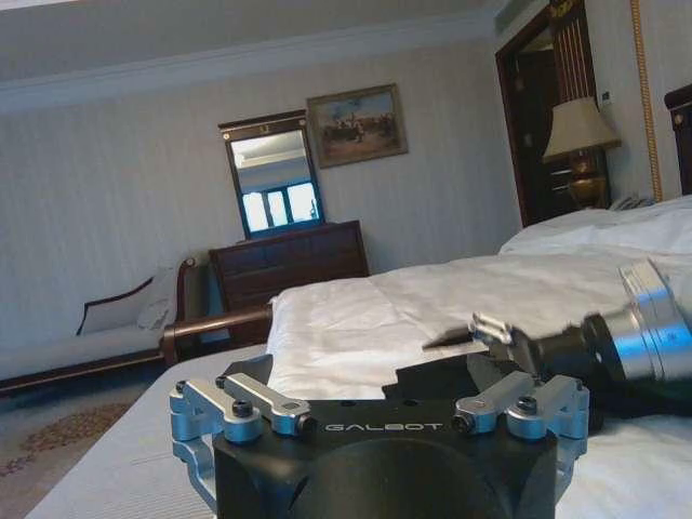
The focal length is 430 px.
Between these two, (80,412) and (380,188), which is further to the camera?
(380,188)

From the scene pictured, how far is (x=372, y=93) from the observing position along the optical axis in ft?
12.17

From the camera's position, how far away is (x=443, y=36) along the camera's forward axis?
3752 millimetres

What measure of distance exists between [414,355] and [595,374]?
29.9 cm

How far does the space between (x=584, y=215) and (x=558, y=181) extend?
7.067 feet

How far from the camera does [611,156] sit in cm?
268.5

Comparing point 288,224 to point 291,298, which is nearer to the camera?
point 291,298

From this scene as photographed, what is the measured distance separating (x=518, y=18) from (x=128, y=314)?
3.91 meters

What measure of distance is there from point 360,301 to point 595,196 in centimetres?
209.1

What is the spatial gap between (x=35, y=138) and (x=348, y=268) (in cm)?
276.0

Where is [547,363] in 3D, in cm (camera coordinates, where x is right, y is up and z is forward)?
(19.5, -9.7, 41.6)

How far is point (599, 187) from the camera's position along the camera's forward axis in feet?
8.46

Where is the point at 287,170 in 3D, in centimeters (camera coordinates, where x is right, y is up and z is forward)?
(-52.1, 80.5, 364.3)

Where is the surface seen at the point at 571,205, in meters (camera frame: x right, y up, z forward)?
(1.965, 0.517, 3.745)

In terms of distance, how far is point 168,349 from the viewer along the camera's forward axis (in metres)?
1.74

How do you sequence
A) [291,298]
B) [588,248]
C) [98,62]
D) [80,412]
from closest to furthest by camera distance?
[588,248] < [291,298] < [80,412] < [98,62]

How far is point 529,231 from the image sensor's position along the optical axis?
6.146 feet

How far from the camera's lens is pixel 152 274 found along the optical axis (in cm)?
360.9

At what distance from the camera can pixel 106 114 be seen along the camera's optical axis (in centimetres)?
348.4

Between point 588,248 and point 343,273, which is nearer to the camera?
point 588,248

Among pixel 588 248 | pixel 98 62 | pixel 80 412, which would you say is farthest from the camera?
pixel 98 62

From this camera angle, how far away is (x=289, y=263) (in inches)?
127.44

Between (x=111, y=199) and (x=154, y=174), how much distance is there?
1.326 feet
